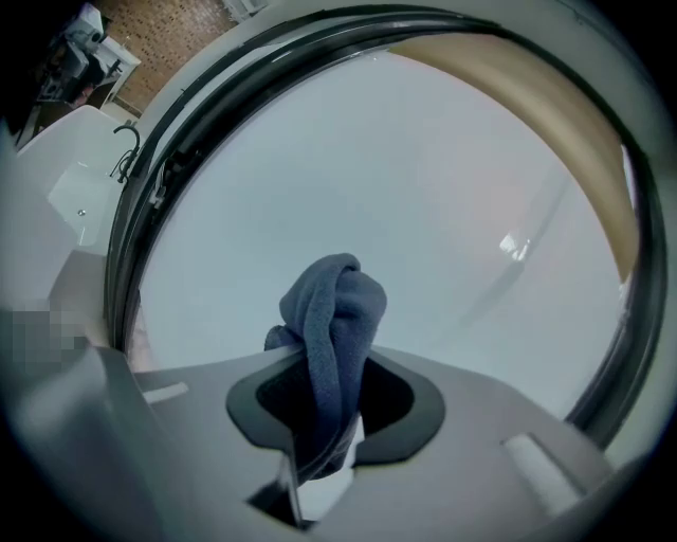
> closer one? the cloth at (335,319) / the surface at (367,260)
It's the cloth at (335,319).
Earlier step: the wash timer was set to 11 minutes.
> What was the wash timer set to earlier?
11 minutes
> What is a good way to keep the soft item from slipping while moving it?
Grip a thick fold of it firmly and move it slowly so it doesn't slide out.
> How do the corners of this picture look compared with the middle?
The corners are dark, while the middle is much brighter.
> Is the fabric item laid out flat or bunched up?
It is bunched up and twisted.
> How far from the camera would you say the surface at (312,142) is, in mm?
159 mm from the camera.
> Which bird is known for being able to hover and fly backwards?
The hummingbird
